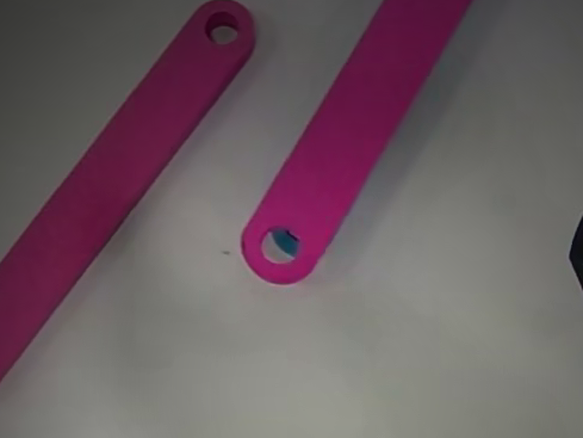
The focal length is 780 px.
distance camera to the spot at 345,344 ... 198 millimeters
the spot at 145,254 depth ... 200 millimeters
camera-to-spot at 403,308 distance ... 200 millimeters
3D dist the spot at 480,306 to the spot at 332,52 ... 78 millimeters
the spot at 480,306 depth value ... 201 millimeters
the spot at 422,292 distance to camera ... 201 millimeters
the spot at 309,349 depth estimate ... 197 millimeters
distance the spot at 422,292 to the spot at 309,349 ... 33 millimeters
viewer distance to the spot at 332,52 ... 215 millimeters
